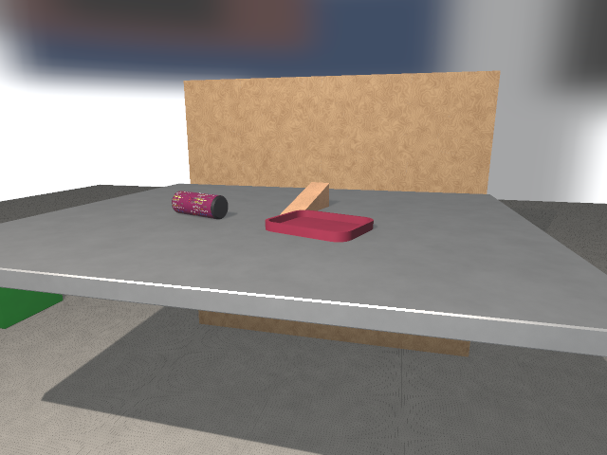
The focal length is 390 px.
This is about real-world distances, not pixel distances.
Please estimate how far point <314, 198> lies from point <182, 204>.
307 mm

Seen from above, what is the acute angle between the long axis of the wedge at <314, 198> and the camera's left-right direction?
61°

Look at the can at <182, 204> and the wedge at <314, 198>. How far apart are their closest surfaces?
118 mm

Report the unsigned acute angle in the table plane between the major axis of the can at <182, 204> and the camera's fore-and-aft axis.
57°

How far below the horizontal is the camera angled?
13°

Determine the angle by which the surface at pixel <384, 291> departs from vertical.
90°

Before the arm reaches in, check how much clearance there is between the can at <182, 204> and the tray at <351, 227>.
129 mm

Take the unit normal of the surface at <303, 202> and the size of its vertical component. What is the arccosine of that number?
21°

